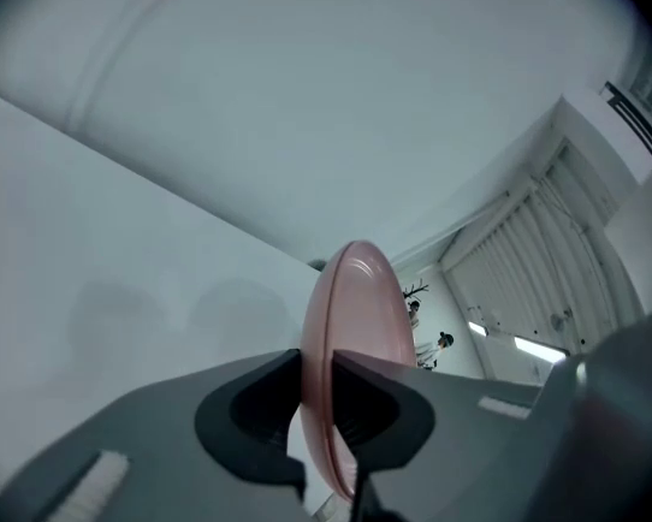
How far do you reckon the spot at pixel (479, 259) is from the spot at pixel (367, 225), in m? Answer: 3.254m.
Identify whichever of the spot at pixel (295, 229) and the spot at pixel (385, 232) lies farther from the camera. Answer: The spot at pixel (385, 232).
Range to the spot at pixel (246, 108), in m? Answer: 0.255m.
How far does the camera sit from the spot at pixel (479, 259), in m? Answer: 2.819m.
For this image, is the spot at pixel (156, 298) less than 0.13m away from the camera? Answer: No.
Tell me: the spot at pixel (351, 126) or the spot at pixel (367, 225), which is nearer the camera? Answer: The spot at pixel (351, 126).
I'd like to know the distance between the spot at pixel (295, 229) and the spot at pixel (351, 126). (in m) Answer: 0.386m.
